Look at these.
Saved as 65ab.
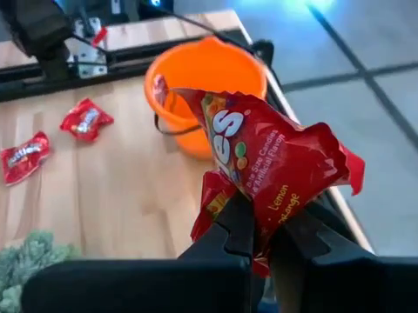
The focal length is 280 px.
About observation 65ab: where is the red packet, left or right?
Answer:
Left
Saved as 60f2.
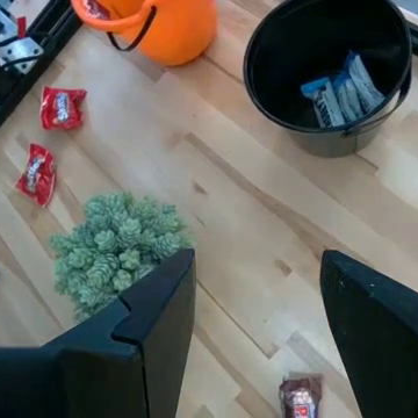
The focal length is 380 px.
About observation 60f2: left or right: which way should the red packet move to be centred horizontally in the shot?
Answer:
Right
